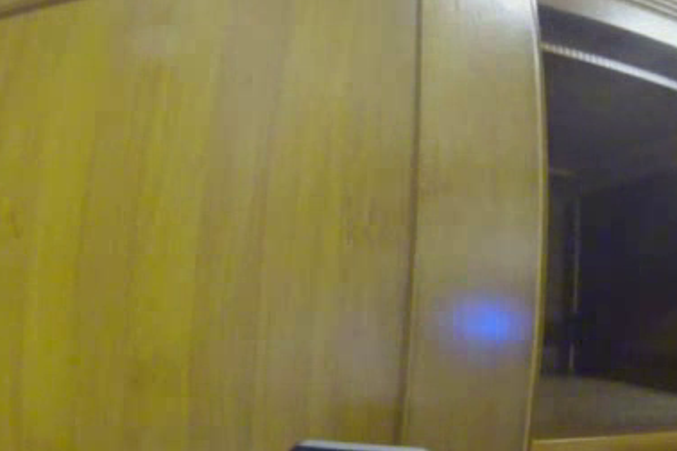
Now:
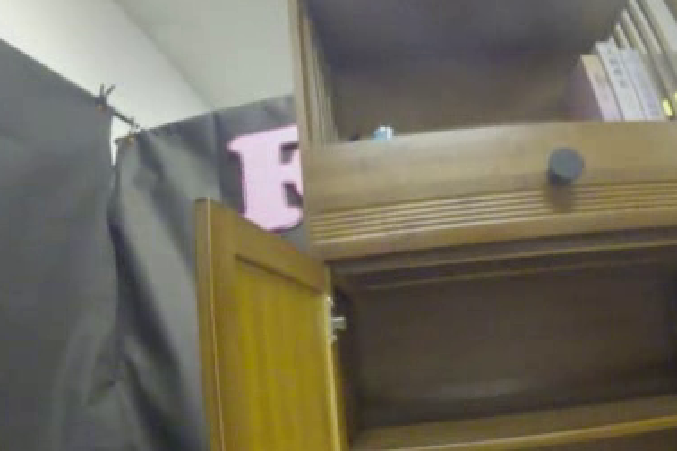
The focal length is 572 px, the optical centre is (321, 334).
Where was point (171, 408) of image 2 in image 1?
out of view
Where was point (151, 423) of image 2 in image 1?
out of view
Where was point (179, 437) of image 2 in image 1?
out of view
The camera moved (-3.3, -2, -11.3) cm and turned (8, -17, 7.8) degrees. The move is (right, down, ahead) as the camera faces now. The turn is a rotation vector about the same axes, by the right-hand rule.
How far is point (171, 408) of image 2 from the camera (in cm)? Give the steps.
In image 1: out of view, so can't triangulate
Depth by eye ≈ 65.3 cm
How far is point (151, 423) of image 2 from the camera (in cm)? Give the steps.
In image 1: out of view, so can't triangulate
Depth by eye ≈ 65.5 cm
